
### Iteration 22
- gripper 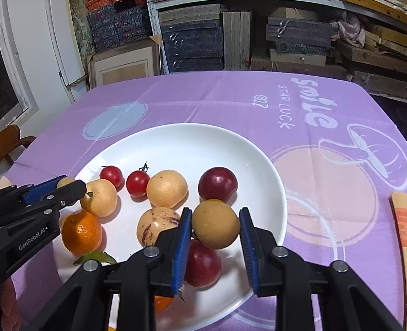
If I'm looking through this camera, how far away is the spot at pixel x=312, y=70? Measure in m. 0.978 m.
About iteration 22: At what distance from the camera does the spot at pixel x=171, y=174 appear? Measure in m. 0.212 m.
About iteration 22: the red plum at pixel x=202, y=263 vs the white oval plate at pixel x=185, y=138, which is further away The white oval plate.

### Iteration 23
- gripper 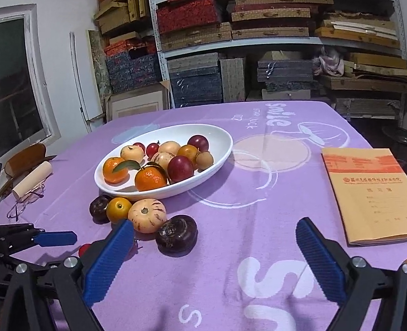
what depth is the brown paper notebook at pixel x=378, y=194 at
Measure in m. 0.194 m.
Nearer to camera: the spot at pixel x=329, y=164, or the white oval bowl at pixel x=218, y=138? The spot at pixel x=329, y=164.
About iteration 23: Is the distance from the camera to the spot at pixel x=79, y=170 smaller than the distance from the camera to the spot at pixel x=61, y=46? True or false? True.

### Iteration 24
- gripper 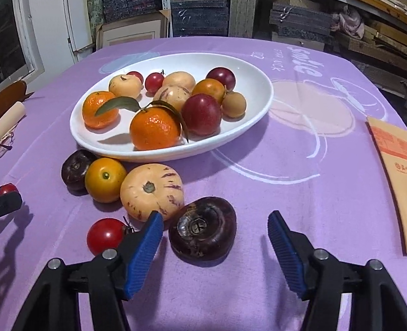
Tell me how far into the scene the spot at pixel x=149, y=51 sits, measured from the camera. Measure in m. 0.488 m.
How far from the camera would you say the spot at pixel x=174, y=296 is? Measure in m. 0.111 m.
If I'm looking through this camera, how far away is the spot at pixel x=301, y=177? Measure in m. 0.170 m.
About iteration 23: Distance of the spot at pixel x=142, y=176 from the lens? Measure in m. 0.269 m.
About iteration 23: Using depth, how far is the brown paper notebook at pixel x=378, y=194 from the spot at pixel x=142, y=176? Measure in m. 0.331 m.
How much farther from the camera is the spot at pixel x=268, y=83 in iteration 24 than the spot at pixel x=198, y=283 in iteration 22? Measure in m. 0.088 m.
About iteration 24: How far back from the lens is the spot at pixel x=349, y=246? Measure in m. 0.120 m.
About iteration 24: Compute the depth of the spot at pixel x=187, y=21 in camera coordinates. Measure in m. 1.110 m.
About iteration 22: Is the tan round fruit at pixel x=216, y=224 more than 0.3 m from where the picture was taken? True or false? False.
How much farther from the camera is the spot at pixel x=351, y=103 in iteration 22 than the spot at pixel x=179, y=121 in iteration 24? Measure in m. 0.181 m.
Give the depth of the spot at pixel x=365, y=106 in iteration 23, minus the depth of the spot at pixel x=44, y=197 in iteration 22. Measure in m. 0.864 m.
